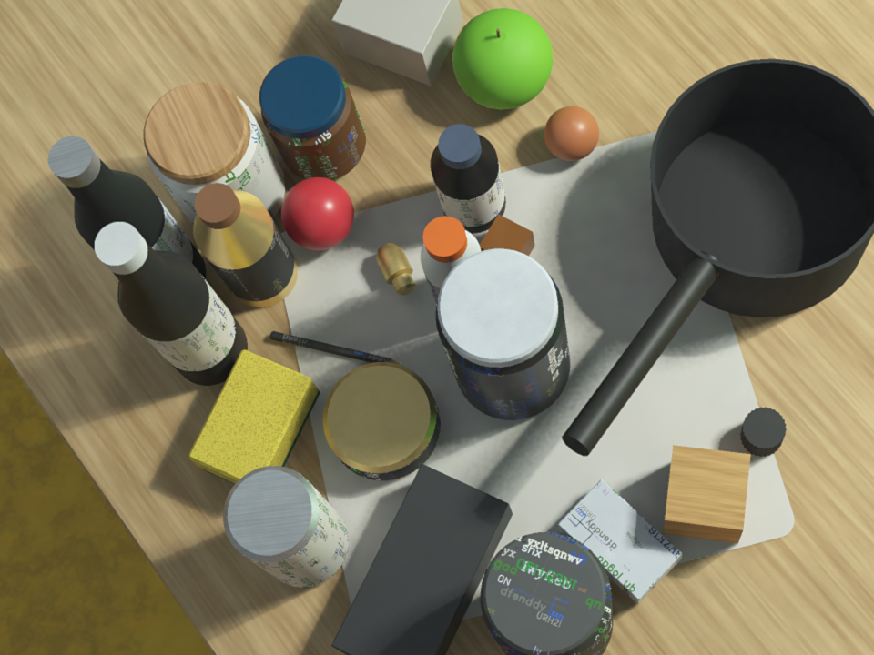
distance from camera to the cube at [706, 494], in m? Answer in JSON. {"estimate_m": 1.067}
the camera and the cap at [763, 431] less than 0.5 m apart? Answer in JSON. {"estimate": false}
What depth would a depth sensor at the camera report for the ball at [318, 214], in m? Answer in JSON. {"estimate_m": 1.167}
Depth to the spot at [248, 277], please. Measure in m. Answer in JSON. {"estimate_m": 1.143}
What's the range from the camera to the pencil at [330, 348], in m? Answer in JSON. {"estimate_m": 1.183}
